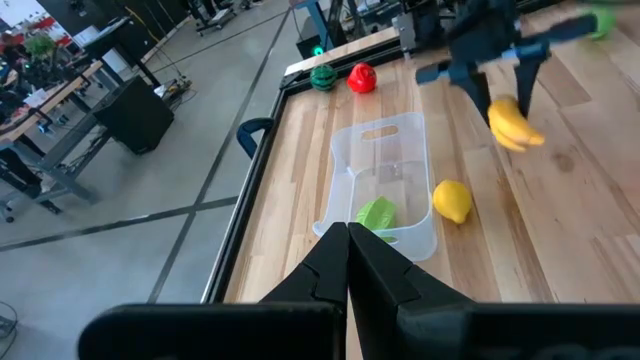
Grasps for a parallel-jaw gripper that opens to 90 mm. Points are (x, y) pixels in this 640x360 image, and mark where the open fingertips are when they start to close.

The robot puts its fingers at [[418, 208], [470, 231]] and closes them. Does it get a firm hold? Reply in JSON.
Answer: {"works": false, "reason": "slips"}

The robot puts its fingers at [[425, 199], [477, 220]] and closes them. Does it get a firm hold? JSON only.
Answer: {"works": true}

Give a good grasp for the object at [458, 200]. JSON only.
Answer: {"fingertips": [[427, 209], [480, 199]]}

